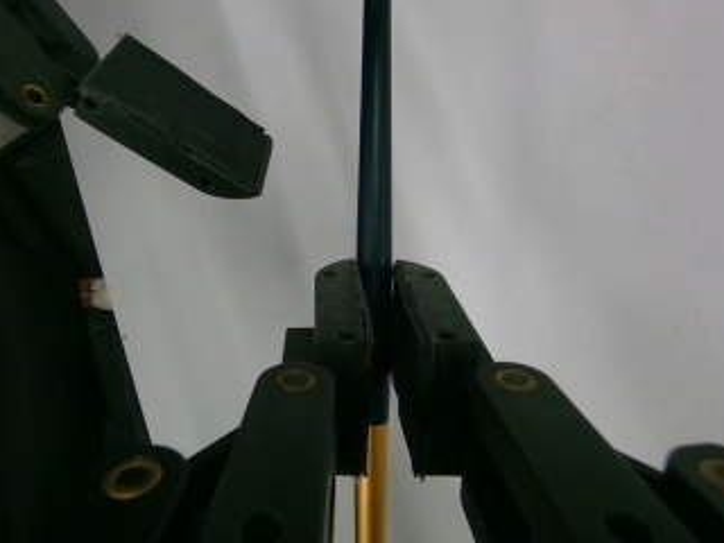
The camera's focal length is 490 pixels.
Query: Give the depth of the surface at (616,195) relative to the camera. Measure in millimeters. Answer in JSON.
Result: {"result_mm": 172}
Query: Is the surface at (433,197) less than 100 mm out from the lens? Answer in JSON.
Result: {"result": false}
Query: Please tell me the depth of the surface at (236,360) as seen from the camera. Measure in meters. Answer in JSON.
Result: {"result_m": 0.191}
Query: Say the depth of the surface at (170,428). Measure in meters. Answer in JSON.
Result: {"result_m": 0.194}
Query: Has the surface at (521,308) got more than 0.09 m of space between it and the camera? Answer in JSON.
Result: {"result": true}
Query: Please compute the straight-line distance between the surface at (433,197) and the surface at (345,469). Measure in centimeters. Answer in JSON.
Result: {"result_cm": 12.6}
